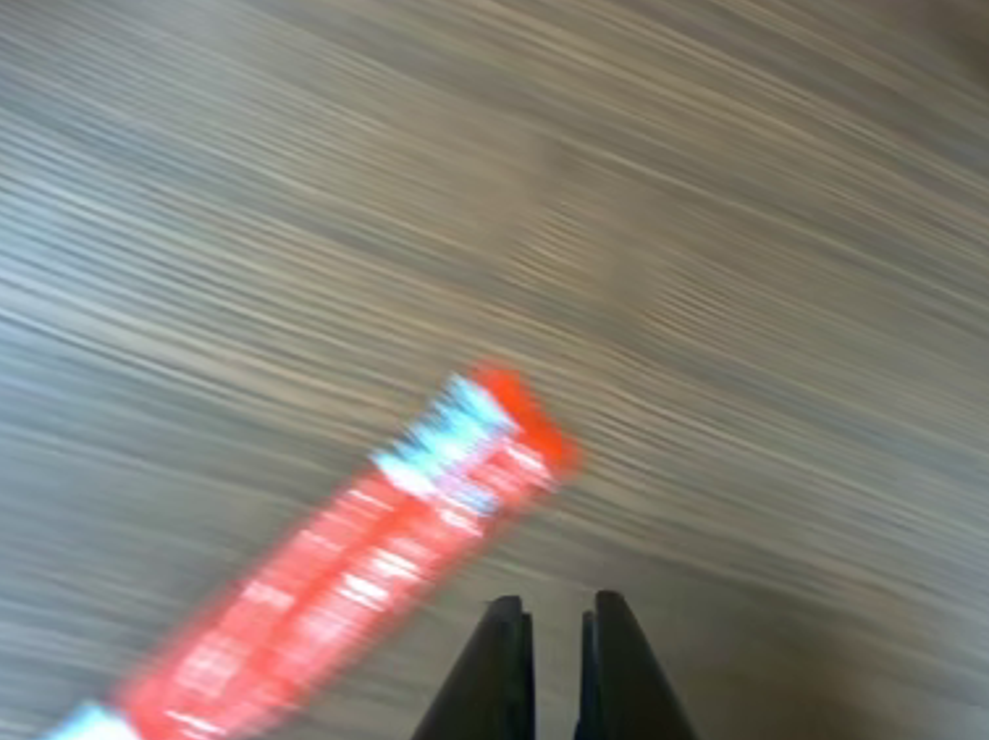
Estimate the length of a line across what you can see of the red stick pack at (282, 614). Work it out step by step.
Physical size ≈ 3.1 cm
Endpoints: (250, 577), (332, 673)
Apparent size = √((332 − 250)² + (673 − 577)²) = 126 px
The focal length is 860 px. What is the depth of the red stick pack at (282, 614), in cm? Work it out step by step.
Distance = focal length × physical size / apparent size = 860 × 3.1 / 126 = 21.2 cm
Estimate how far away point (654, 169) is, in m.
0.256
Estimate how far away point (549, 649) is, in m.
0.237
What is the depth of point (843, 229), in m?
0.273
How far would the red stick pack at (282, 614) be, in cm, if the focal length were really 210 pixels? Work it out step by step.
Distance = focal length × physical size / apparent size = 210 × 3.1 / 126 = 5.2 cm
